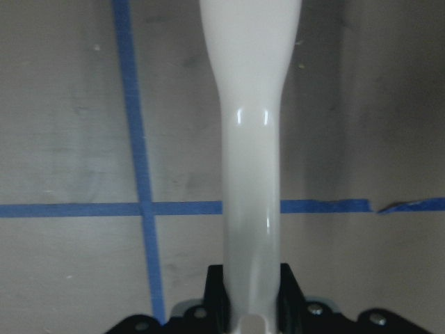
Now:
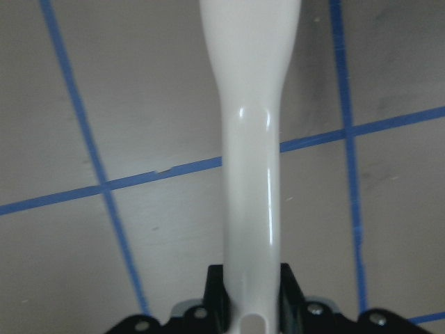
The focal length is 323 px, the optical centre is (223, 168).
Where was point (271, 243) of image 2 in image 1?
moved
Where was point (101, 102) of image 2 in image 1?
out of view
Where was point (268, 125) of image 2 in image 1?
moved
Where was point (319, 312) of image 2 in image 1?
on the gripper
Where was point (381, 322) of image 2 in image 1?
on the gripper
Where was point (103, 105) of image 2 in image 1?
out of view
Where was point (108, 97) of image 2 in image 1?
out of view
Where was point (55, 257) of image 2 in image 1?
out of view
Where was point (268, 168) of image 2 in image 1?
moved
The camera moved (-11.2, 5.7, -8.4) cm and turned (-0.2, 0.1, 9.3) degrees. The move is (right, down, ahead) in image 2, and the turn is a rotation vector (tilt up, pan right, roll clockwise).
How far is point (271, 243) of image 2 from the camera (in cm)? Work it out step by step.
In image 1: it moved, so can't triangulate
Depth by eye ≈ 13.6 cm
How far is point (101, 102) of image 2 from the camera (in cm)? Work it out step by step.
In image 1: out of view, so can't triangulate
Depth by eye ≈ 29.1 cm
